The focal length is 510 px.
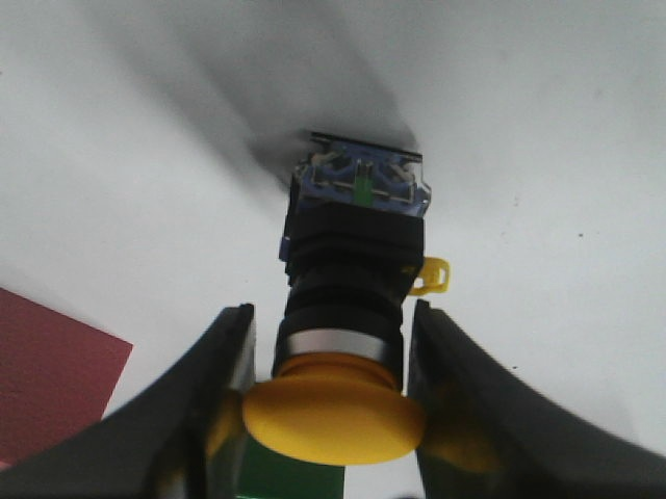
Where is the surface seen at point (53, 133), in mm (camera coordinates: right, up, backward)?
(-84, 28, -155)

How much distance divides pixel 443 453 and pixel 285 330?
0.038m

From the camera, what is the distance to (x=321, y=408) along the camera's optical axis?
91 mm

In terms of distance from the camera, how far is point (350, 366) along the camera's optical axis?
10.0 centimetres

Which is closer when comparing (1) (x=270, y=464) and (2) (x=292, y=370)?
(2) (x=292, y=370)

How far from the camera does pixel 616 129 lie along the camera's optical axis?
131mm

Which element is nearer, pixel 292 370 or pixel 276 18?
pixel 292 370

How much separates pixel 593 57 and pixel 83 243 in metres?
0.172

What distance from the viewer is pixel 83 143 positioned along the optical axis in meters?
0.156

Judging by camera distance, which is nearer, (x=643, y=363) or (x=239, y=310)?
(x=239, y=310)

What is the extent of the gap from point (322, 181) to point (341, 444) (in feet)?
0.195

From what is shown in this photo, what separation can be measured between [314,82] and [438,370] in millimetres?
78

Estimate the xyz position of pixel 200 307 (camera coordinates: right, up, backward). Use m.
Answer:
(-0.054, -0.033, -0.206)

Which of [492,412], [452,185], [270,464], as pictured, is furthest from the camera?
[270,464]

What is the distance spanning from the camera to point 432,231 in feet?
0.534

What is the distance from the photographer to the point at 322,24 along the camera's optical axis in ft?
0.402

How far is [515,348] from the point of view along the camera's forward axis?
0.652 ft

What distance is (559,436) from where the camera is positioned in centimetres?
6.7

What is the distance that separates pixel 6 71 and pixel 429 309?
0.430 feet

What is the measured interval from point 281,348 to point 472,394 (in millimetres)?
42

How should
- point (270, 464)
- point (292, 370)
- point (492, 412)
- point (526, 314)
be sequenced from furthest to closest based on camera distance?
point (270, 464), point (526, 314), point (292, 370), point (492, 412)

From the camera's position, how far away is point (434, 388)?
10.0cm

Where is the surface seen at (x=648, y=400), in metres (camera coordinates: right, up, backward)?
(0.130, -0.072, -0.212)
